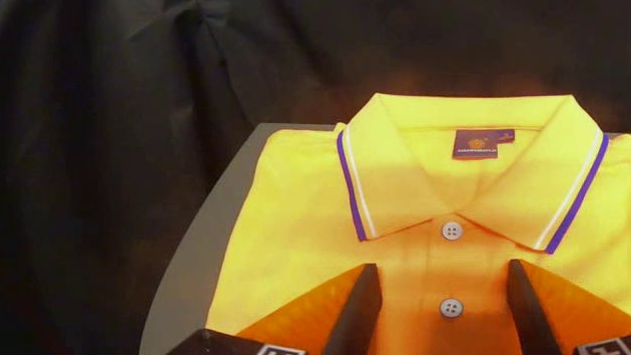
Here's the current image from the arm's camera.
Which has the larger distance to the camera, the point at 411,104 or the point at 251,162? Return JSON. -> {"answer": "point at 251,162"}
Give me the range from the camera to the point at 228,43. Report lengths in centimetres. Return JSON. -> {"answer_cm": 70.6}
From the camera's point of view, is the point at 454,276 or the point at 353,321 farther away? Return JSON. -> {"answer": "point at 454,276"}
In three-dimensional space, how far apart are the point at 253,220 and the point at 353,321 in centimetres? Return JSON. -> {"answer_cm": 12.8}
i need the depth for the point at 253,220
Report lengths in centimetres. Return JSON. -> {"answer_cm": 22.1}
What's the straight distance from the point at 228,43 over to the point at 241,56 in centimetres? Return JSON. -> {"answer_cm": 5.2}
